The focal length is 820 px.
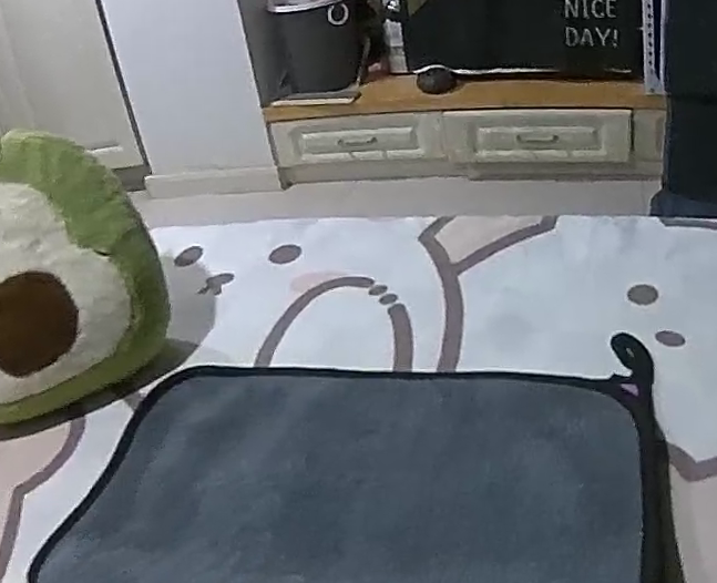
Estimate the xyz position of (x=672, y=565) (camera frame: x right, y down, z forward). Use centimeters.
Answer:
(13.8, 12.1, 33.3)

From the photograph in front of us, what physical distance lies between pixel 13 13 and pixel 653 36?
183.9 centimetres

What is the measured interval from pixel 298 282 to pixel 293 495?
0.21m

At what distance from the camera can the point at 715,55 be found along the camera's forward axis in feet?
3.36

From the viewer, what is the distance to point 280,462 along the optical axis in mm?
424

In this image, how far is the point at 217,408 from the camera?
1.549 feet

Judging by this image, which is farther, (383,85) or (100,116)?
(100,116)

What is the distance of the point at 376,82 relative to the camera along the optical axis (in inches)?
88.98

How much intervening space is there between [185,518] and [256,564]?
56 millimetres

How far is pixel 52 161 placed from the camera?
0.51 m

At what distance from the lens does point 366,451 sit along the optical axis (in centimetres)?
41.9

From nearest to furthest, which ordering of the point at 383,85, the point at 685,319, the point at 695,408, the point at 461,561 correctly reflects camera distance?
the point at 461,561, the point at 695,408, the point at 685,319, the point at 383,85

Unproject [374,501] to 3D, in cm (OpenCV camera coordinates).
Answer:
(0.6, 10.0, 38.8)

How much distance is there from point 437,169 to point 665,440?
6.168 feet

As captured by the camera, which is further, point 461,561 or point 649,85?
point 649,85

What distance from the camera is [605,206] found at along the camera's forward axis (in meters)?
1.98

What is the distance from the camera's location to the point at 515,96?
2.07 m

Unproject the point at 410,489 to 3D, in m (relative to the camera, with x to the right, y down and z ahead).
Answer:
(0.024, 0.095, 0.391)

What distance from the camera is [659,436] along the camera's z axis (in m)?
0.40

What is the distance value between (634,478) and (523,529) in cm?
6.1

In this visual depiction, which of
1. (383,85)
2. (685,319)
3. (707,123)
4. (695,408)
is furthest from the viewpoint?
(383,85)

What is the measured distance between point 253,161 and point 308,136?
199 millimetres

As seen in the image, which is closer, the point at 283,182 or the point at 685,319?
the point at 685,319
